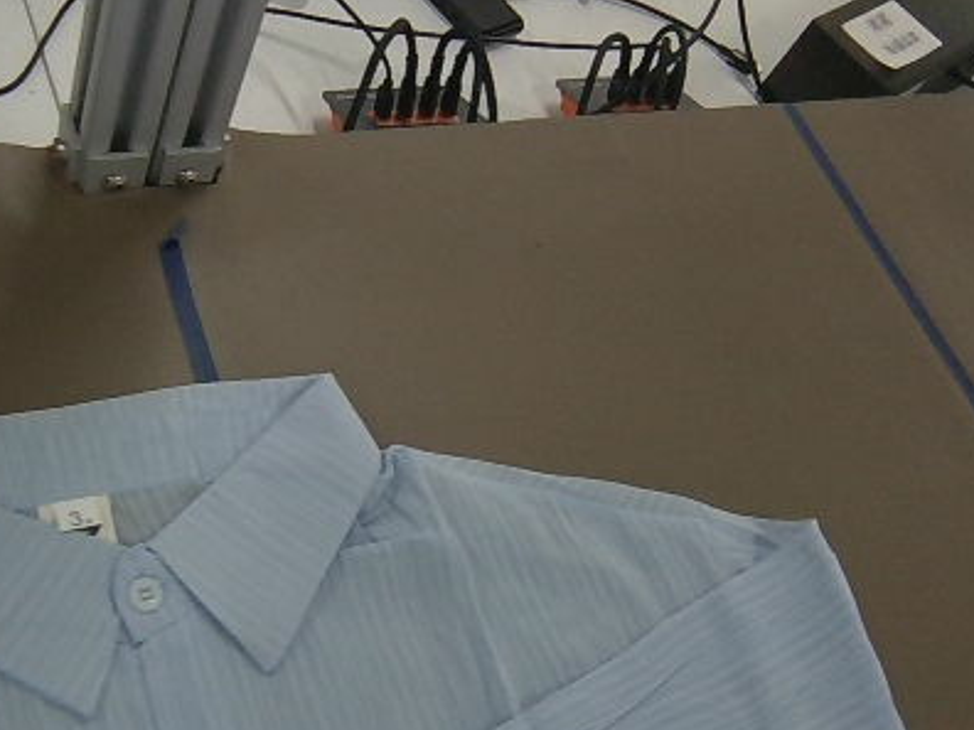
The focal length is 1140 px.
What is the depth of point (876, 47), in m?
0.80
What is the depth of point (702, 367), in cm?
54.5
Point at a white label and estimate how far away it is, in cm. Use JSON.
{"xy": [891, 33], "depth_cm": 81.6}
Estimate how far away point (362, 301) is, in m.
0.51
